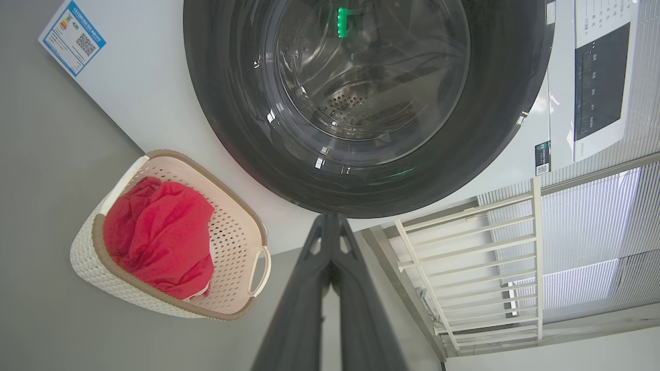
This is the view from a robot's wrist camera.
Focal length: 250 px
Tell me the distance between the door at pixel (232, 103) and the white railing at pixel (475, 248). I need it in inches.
roughly 70.1 inches

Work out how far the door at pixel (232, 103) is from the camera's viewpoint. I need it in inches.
The depth is 15.0 inches.

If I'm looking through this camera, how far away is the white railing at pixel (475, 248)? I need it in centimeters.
The depth is 164.9 centimeters.

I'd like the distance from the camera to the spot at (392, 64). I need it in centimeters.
Close to 38.2 centimeters.

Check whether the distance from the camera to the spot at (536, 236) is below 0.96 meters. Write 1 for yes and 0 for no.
0

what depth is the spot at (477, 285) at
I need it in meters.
The spot at (477, 285) sits about 1.835 meters away.

